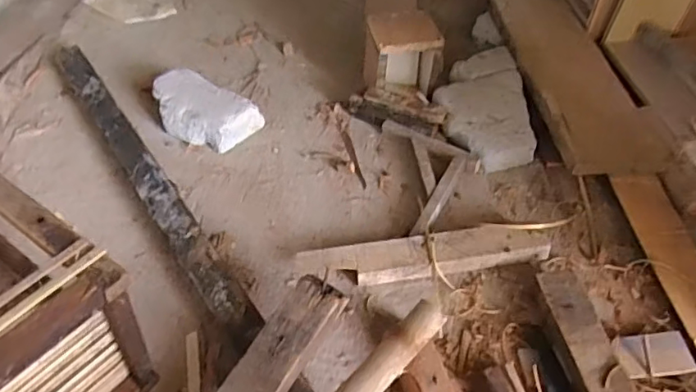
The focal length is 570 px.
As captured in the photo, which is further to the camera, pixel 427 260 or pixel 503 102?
pixel 503 102

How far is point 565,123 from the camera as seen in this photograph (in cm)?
102.0

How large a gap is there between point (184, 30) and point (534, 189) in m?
0.88

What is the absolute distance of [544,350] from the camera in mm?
823

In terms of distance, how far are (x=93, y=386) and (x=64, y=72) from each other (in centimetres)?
76.1

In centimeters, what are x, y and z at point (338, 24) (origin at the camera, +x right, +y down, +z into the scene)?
(-2.3, -41.4, 137.2)

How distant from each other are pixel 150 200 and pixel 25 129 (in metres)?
0.38

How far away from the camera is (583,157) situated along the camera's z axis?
1003mm

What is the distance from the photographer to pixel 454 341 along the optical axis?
2.760ft

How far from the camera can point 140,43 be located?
1312mm

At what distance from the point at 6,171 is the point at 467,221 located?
843mm

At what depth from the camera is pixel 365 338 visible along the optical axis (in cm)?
84.5

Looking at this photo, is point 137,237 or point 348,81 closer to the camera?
point 137,237

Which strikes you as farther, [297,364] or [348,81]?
[348,81]

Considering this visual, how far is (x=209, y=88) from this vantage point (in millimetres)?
1101

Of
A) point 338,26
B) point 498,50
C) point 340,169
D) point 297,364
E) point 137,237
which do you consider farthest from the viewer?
point 338,26

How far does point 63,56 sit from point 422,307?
99.3 centimetres

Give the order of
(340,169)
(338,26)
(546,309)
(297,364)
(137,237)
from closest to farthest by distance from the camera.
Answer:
(297,364) → (546,309) → (137,237) → (340,169) → (338,26)

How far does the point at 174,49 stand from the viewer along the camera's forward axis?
1.31 meters

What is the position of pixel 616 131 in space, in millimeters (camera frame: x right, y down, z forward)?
(495, -118, 1041)

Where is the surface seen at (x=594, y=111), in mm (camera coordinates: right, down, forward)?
(469, -161, 1074)

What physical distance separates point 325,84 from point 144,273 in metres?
0.55

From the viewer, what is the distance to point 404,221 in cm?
99.3
